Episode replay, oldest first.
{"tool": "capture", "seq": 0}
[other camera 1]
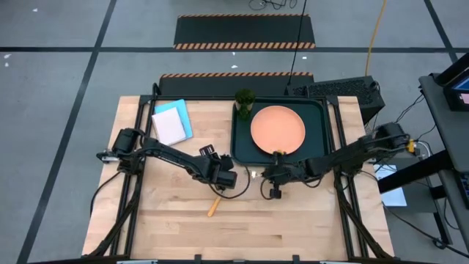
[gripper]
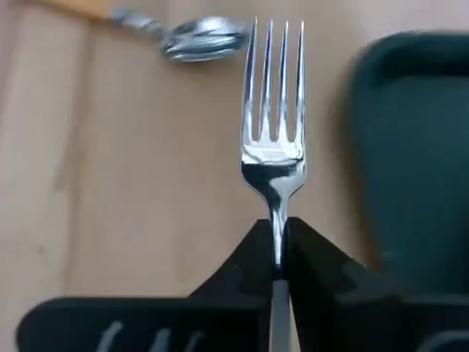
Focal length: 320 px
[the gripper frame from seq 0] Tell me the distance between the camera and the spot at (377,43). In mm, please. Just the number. 201
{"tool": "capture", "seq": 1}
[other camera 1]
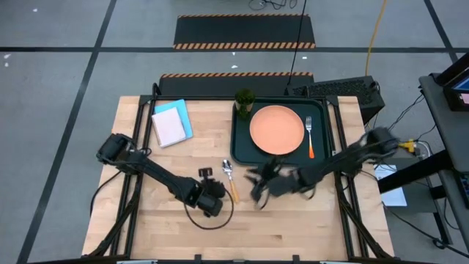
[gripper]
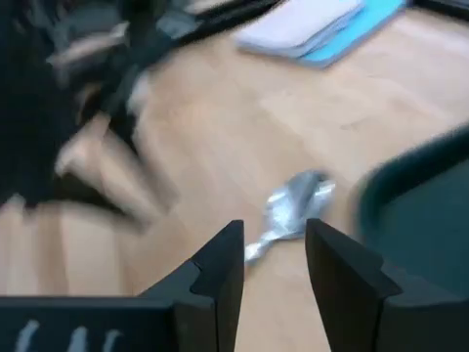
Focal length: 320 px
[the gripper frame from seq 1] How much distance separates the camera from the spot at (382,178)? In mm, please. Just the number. 244
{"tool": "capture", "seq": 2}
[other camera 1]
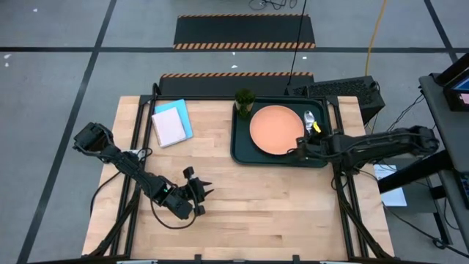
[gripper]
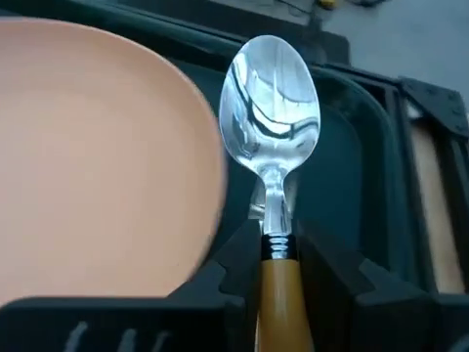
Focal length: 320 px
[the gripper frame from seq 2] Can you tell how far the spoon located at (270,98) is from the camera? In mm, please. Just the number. 132
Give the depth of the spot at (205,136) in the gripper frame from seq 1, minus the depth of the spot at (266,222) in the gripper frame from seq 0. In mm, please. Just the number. 251
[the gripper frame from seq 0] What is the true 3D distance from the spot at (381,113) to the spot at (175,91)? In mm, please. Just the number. 133
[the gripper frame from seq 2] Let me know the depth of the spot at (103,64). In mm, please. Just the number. 238
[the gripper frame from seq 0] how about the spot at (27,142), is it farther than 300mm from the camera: no
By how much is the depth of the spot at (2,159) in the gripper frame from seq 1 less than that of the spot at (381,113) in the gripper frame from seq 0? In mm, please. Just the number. 43
